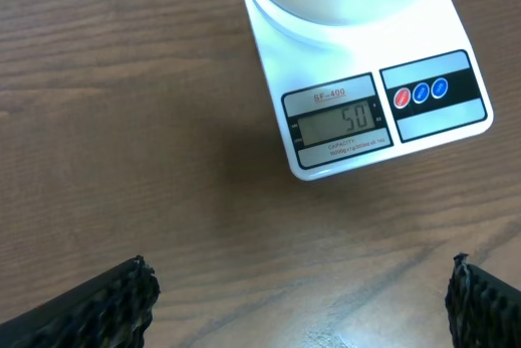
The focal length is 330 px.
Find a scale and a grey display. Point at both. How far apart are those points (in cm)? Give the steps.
Scale: pixel (376, 87), depth ~ 23.1 cm
Grey display: pixel (347, 120), depth ~ 22.7 cm
Difference across the image ~ 3.2 cm
Depth difference = 23.1 - 22.7 = 0.4 cm
Straight-line distance = sqrt(difference across the image**2 + depth difference**2) = sqrt(3.2**2 + 0.4**2) = 3.2 cm
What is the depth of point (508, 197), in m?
0.233
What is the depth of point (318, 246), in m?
0.225
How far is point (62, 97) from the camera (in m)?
0.247
